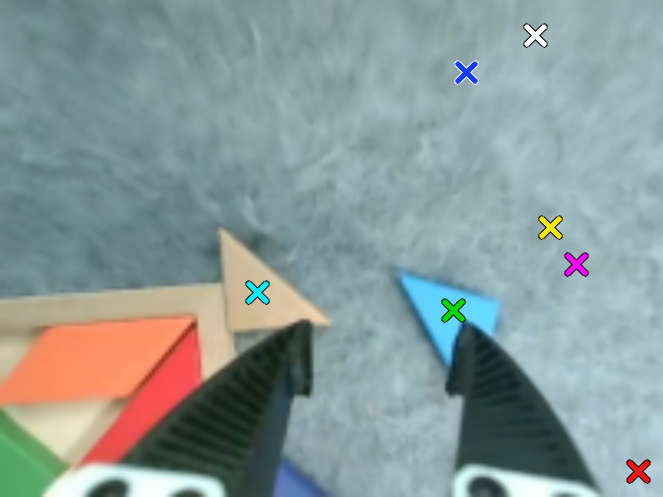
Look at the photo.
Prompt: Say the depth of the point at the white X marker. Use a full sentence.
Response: The image puts the point at the white X marker at a depth of 0.16 m.

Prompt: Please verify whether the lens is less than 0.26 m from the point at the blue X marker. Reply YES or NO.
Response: YES

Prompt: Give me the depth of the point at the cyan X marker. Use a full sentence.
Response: The camera sees the point at the cyan X marker at a depth of 0.15 m.

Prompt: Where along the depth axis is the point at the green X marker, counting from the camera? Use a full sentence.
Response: From where the picture was taken, the point at the green X marker is about 0.15 m away.

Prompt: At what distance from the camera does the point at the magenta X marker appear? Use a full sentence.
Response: From the lens, the point at the magenta X marker is about 0.16 m away.

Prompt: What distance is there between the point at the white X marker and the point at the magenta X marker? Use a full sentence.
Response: From the point at the white X marker to the point at the magenta X marker it is 0.08 m.

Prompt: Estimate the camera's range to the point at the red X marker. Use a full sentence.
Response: From the lens, the point at the red X marker is about 0.17 m away.

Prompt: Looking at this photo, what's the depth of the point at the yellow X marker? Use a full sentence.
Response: Judging by eye, the point at the yellow X marker is 0.16 m from the camera.

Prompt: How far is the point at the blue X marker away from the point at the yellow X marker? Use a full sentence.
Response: A straight line from the point at the blue X marker to the point at the yellow X marker would be 0.06 m long.

